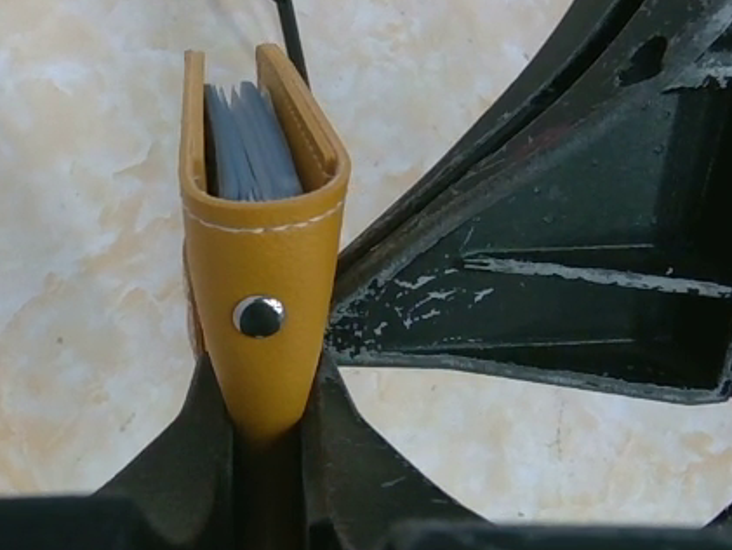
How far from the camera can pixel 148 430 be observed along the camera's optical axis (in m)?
0.31

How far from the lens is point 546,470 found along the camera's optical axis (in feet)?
1.37

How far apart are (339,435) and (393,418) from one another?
28.0 cm

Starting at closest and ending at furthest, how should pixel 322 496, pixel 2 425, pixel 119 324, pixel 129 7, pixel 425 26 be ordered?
1. pixel 322 496
2. pixel 2 425
3. pixel 119 324
4. pixel 129 7
5. pixel 425 26

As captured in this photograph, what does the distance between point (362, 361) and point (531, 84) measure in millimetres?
62

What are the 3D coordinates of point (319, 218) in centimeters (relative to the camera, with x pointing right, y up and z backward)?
(-0.6, 0.7, -9.3)

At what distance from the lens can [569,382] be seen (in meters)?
0.15

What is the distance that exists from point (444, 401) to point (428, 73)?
186mm

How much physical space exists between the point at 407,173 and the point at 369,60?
0.07 metres

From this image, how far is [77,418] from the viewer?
29.8 cm

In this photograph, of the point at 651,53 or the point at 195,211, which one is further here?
the point at 651,53

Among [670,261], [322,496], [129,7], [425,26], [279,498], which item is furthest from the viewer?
[425,26]

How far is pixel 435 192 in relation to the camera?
0.482ft

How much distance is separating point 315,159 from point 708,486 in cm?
45.3

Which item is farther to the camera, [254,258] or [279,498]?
[279,498]

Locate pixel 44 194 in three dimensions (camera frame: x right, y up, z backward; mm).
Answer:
(-139, 35, -311)

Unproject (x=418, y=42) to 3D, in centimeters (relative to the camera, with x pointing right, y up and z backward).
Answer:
(2.9, 13.5, -44.1)

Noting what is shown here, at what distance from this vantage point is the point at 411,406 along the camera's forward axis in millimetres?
383

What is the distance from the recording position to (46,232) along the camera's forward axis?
1.009ft

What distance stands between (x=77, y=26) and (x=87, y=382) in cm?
16.4

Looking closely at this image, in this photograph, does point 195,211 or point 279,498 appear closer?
point 195,211

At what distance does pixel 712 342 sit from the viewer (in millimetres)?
147

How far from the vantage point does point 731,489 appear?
1.603 ft
